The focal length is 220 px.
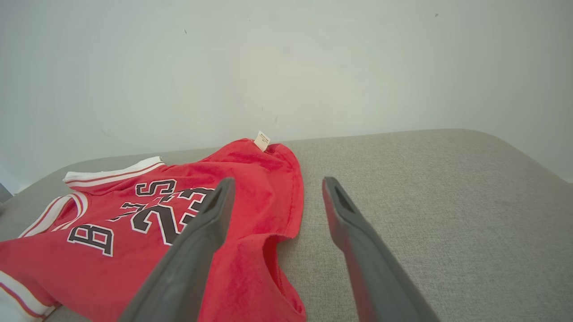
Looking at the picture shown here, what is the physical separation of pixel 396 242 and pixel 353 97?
38.6 cm

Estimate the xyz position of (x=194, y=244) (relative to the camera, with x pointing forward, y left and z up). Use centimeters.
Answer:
(7.3, 3.0, -2.8)

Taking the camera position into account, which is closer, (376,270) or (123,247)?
(376,270)

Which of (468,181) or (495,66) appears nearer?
(468,181)

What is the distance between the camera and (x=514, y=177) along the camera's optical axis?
0.931 ft

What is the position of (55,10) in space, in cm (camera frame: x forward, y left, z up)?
(52.6, 59.3, 38.1)

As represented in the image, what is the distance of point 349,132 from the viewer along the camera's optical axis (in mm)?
564

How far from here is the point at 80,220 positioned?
10.89 inches

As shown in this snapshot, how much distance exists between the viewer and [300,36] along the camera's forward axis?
48.5cm

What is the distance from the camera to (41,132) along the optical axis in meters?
0.71

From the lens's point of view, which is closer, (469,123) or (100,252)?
(100,252)

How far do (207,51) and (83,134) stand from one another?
51.0cm

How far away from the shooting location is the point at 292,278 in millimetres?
197

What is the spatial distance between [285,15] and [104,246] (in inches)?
19.95

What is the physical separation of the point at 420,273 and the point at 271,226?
0.14m

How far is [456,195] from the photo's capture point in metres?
0.26

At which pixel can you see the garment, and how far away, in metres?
(134, 232), 0.234 metres

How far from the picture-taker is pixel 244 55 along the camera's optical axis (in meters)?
0.53
